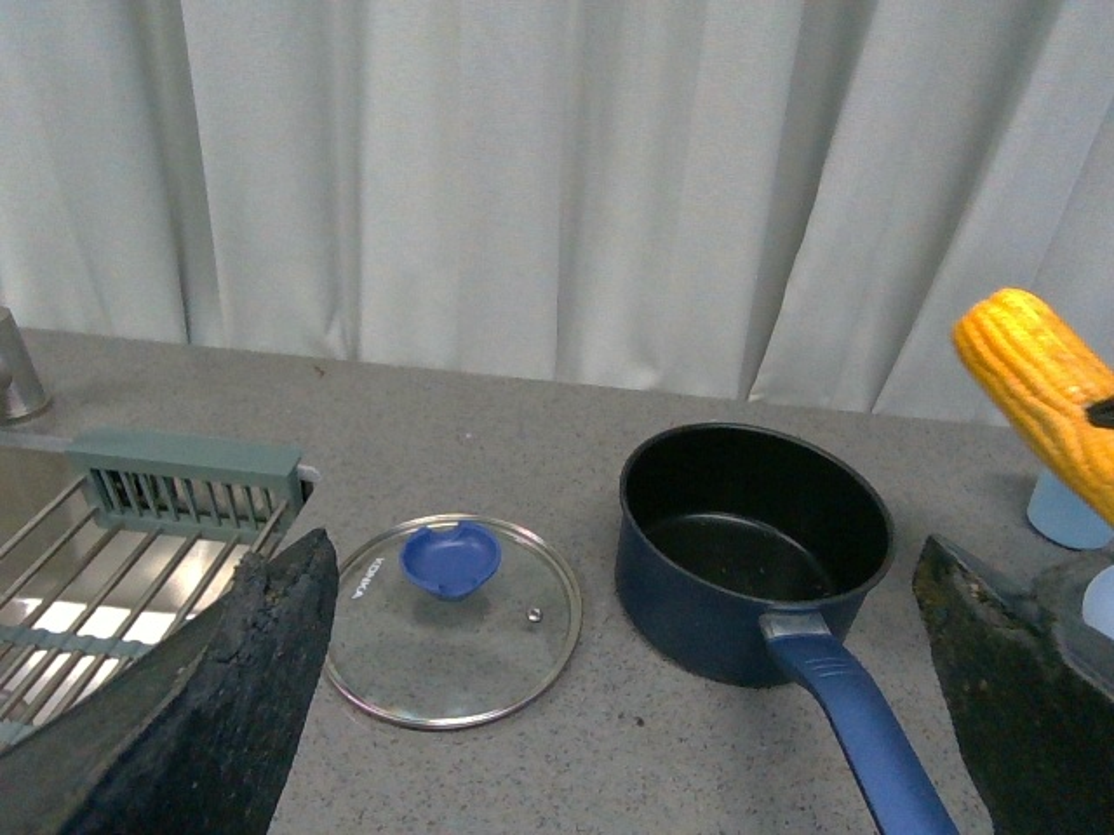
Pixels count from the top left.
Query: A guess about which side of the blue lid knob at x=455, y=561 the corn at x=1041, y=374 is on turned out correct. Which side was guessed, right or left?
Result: Right
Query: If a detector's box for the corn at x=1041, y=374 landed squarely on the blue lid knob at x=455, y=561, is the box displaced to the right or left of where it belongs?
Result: Left
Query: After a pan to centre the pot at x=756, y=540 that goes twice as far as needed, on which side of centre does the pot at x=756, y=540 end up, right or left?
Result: Left
